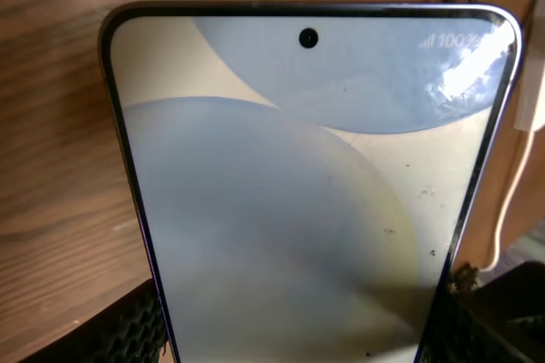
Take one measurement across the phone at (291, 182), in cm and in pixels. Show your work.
Actual size ≈ 7.4 cm
Opposite edges: (130, 183), (477, 181)
Size in the image = √((477 - 130)² + (183 - 181)²) = 347 px
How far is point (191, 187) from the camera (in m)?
0.070
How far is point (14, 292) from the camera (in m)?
0.186
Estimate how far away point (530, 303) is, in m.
0.118
